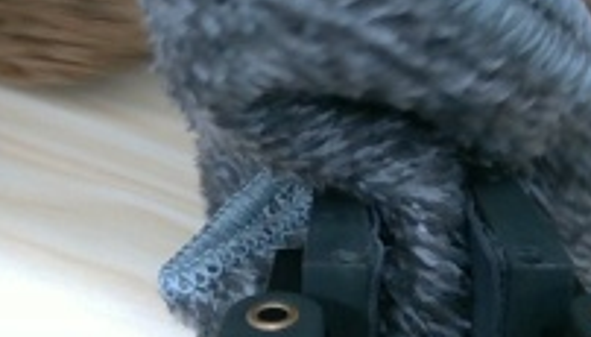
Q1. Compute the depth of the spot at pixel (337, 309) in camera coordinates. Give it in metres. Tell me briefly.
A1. The estimated depth of the spot at pixel (337, 309) from the camera is 0.074 m.

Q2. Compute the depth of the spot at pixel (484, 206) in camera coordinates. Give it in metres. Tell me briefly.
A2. The estimated depth of the spot at pixel (484, 206) from the camera is 0.082 m.

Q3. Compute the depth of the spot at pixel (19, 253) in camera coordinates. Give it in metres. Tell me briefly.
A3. The estimated depth of the spot at pixel (19, 253) from the camera is 0.175 m.

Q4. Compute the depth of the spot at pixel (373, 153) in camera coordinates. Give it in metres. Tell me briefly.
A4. The estimated depth of the spot at pixel (373, 153) from the camera is 0.085 m.

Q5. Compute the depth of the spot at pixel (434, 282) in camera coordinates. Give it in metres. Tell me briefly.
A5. The estimated depth of the spot at pixel (434, 282) from the camera is 0.084 m.

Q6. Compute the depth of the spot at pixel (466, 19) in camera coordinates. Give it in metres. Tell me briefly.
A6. The estimated depth of the spot at pixel (466, 19) from the camera is 0.072 m.

